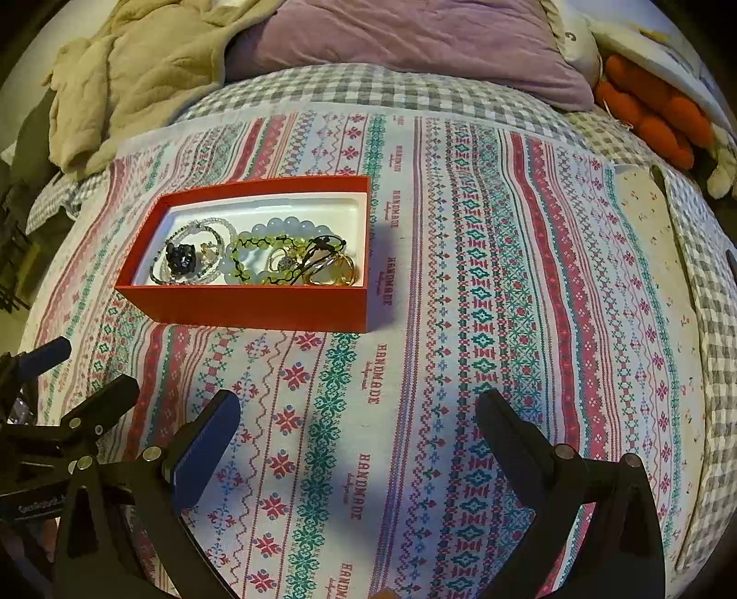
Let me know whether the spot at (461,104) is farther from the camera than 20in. No.
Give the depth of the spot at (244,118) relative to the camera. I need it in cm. Roughly 32.3cm.
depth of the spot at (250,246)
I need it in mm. Roughly 198mm.
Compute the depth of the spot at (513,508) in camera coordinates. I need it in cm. Roughly 13.6cm.
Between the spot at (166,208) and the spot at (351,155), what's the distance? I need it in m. Roughly 0.210m.
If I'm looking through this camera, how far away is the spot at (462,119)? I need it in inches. Roughly 11.9in.
